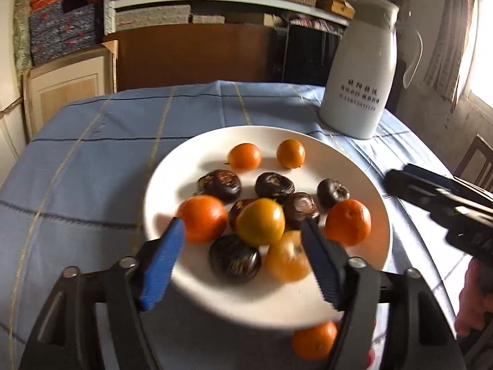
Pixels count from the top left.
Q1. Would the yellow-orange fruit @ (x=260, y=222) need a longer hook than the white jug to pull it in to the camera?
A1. no

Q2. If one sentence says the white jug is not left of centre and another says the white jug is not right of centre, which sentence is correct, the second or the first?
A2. the first

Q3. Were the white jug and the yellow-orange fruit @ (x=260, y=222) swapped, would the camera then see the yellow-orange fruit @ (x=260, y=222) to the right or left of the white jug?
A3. right

